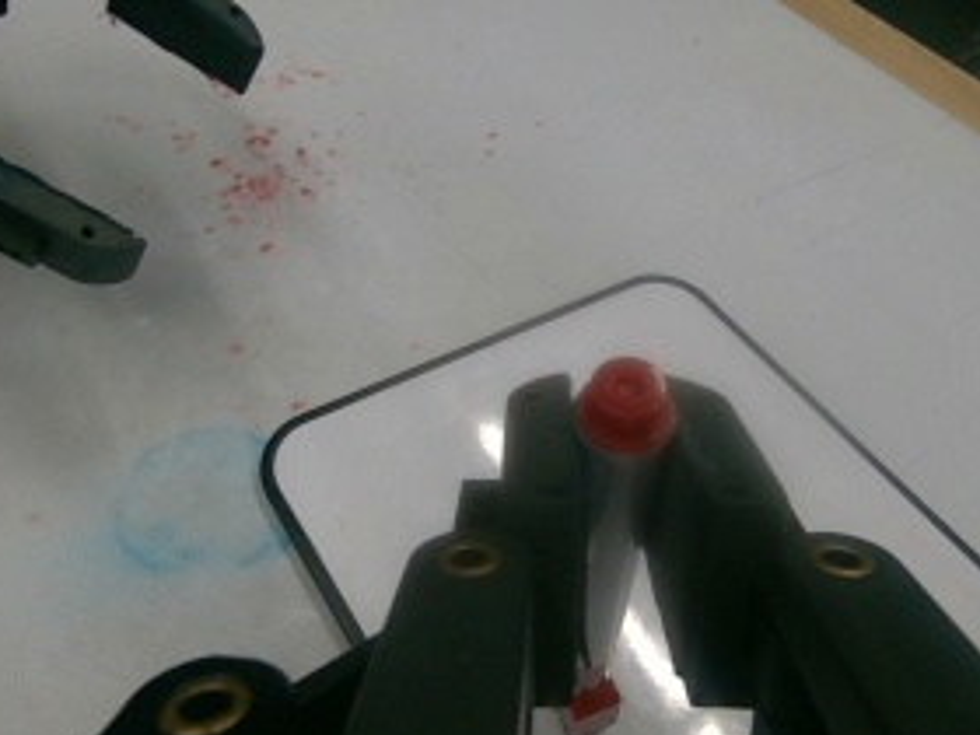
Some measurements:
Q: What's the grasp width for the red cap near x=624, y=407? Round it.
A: about 1 centimeter
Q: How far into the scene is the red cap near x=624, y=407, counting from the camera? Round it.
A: about 9 centimeters
